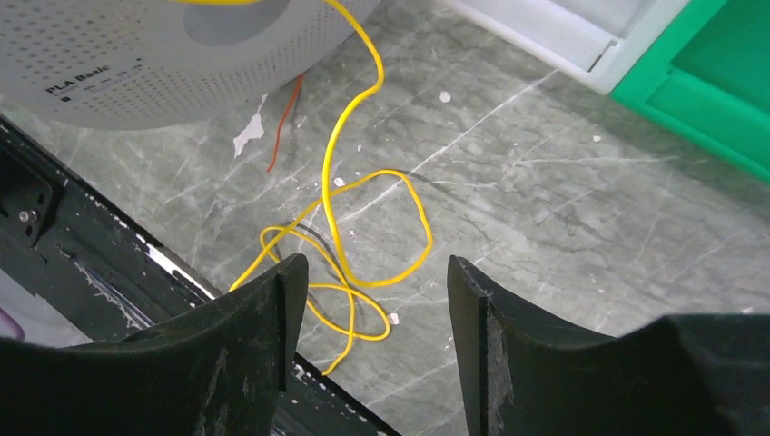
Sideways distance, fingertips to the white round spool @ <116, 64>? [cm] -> For the white round spool @ <116, 64>: 10.4 cm left.
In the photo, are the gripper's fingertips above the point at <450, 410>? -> Yes.
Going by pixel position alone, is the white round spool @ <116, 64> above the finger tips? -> Yes.
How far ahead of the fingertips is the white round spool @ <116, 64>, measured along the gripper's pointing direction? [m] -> Something like 0.064 m.
